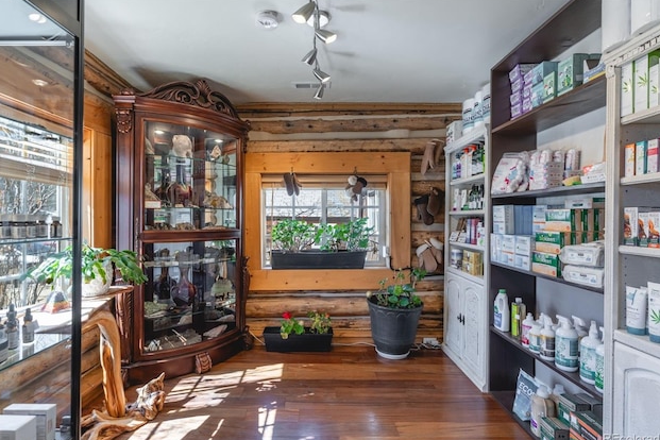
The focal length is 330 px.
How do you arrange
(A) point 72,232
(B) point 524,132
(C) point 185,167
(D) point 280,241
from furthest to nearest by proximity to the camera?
(D) point 280,241 > (C) point 185,167 > (B) point 524,132 > (A) point 72,232

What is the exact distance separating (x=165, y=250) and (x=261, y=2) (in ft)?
6.58

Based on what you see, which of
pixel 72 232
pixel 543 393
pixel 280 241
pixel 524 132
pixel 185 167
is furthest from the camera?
pixel 280 241

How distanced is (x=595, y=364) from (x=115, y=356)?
105 inches

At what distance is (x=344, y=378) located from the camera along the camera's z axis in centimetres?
269

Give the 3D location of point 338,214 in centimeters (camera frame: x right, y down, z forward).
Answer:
(9, -6, 364)

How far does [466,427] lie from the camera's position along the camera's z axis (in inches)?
82.0

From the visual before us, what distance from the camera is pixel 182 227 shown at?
2.81m

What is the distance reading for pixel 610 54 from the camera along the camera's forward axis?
4.80 ft

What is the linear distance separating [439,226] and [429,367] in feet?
4.54

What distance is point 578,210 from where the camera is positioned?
178 cm

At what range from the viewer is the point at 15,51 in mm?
1530

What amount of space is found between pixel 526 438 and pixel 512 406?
257 mm

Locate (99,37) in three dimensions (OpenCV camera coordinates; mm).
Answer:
(-1519, -1200, 2203)

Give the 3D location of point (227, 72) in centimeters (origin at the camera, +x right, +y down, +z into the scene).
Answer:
(-85, -122, 277)

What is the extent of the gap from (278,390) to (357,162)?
2199mm

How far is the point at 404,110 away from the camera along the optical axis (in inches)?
138

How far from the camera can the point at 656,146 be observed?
1314mm

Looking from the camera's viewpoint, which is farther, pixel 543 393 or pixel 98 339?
pixel 98 339

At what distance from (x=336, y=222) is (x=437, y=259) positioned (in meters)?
1.12

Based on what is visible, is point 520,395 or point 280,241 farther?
point 280,241

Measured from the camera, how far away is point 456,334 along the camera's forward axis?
3.02 metres

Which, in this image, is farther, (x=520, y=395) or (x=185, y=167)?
(x=185, y=167)
